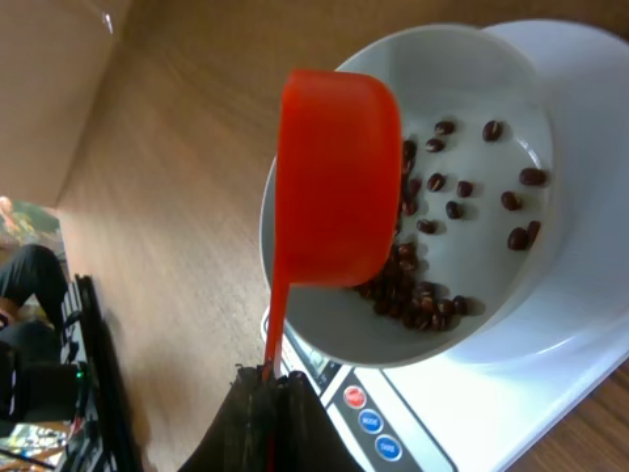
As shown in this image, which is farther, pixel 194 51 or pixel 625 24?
pixel 194 51

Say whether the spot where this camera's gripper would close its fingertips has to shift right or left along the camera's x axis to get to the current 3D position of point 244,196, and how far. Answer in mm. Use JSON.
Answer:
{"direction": "left", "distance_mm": 53}

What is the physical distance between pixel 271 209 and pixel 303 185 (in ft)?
0.343

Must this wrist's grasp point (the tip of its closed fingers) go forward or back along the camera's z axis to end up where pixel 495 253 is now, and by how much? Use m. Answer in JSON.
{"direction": "forward", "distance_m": 0.064}

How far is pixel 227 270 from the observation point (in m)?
0.356

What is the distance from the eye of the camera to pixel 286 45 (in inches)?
14.45

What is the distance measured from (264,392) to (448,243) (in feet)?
0.379

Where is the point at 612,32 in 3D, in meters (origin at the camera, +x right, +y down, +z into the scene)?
(0.126, -0.087, 0.190)

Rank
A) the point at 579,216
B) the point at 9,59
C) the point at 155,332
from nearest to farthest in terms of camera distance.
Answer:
the point at 579,216, the point at 155,332, the point at 9,59

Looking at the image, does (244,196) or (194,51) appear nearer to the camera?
(244,196)

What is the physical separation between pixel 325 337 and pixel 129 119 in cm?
59.1

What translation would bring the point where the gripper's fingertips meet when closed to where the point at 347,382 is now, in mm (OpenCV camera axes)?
(25, 41, 129)

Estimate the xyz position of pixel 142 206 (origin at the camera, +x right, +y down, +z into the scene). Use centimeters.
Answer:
(-21.9, -3.7, 52.4)

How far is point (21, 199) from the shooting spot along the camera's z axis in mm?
847

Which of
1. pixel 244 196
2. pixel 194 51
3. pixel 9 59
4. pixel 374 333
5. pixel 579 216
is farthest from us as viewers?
pixel 9 59

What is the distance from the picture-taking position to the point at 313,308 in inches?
6.93

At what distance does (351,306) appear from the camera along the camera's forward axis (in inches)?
7.32

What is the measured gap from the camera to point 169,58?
56.4 cm

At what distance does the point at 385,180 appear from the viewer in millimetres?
94

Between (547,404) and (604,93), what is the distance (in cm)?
10.9

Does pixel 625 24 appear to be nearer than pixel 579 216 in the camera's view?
No

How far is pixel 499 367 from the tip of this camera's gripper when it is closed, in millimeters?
101

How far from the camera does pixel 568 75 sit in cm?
15.8

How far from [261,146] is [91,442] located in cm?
35.1

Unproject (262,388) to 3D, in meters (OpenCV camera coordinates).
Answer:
(-0.010, 0.029, 0.081)

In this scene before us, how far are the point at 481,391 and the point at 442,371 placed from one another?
1.7 centimetres

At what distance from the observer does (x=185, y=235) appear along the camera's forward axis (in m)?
0.424
